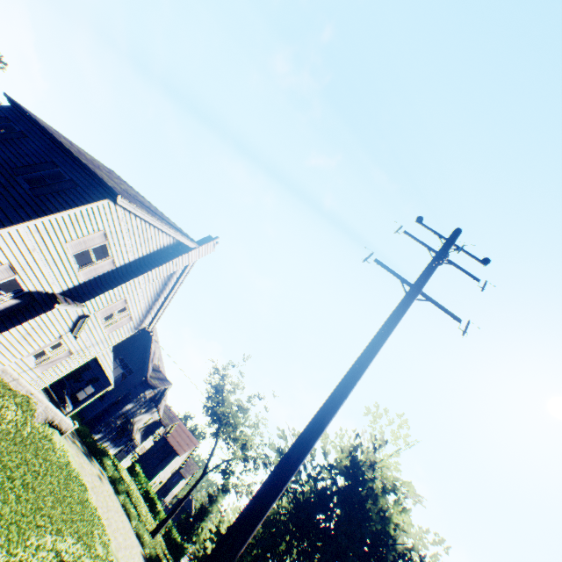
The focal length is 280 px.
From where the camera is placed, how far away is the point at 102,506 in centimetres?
1894

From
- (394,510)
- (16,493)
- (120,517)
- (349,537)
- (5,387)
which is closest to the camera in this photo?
(394,510)

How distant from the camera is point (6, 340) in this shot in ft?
38.6

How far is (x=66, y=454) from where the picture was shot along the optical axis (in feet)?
59.1

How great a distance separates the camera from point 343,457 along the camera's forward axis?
5789mm

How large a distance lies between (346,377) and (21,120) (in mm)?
20409

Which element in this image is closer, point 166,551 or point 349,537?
point 349,537

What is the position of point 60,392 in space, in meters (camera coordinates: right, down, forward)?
(-19.62, 9.87, 24.97)

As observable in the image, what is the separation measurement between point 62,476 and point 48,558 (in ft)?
23.2

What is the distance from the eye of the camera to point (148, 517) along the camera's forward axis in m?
36.2

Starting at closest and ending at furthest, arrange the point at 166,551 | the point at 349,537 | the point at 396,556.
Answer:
the point at 349,537
the point at 396,556
the point at 166,551

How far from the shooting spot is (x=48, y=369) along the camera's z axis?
15289 mm

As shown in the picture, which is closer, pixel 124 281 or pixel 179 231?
pixel 124 281

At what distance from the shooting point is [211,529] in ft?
15.6

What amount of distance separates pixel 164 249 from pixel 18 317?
23.3ft

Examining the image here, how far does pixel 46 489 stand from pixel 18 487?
4187 millimetres

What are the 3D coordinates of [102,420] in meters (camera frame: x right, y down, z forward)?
(-18.19, 14.17, 28.61)

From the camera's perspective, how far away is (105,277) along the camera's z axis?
14445 millimetres

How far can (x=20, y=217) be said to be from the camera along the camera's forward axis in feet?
34.0

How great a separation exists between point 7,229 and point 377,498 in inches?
534

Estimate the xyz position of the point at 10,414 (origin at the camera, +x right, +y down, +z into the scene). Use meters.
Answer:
(-12.65, 6.25, 13.12)

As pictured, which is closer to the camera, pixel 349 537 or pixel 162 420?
pixel 349 537

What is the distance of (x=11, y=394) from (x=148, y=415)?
2874 centimetres
